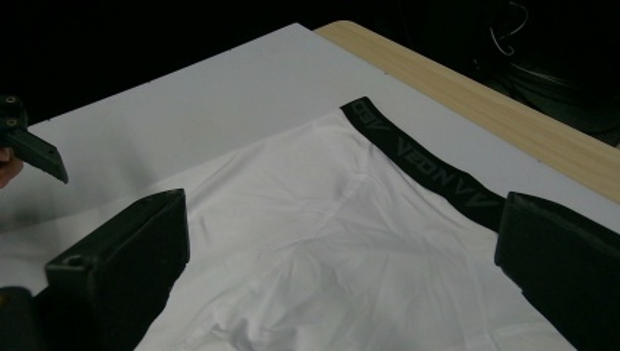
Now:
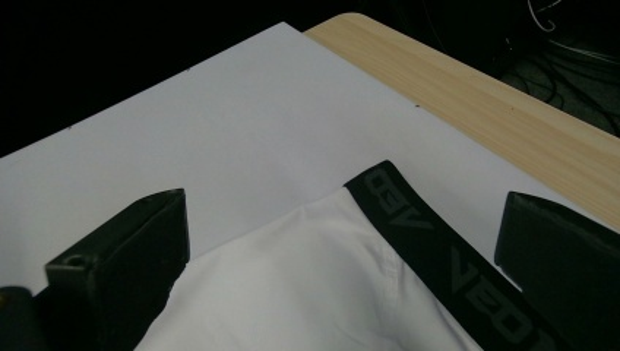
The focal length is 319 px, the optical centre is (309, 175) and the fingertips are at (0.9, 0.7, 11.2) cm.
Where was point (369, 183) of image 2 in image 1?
[354, 107]
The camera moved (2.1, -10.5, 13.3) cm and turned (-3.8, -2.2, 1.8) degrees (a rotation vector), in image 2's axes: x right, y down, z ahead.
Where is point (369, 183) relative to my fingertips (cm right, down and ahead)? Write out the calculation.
Same point in image 1: (354, 107)
Lens distortion: small
Without the rotation = (354, 107) rotated by (3.8, 2.2, -1.8) degrees = (365, 82)
Parallax in y = 82 - 183 = -101 px
Pixels from centre = 82 - 175 = -93 px
Depth = (focal length * move down - pixels from centre * move ahead) / parallax = (319 * (-10.5) - (-93) * 13.3) / (-101) = (-3349.5 - (-1236.9)) / (-101) = -2112.6 / (-101) = 20.9 cm
Right of the camera = (x - centre x) * depth / focal length = (369 - 309) * 20.9 / 319 = 3.9 cm
Down from the camera = (y - centre y) * depth / focal length = (183 - 175) * 20.9 / 319 = 0.5 cm
Offset = (right, down, depth) - fingertips = (3.9, 0.5, 20.9) - (0.9, 0.7, 11.2) = (3.0, -0.2, 9.7) cm
Between the fingers? no
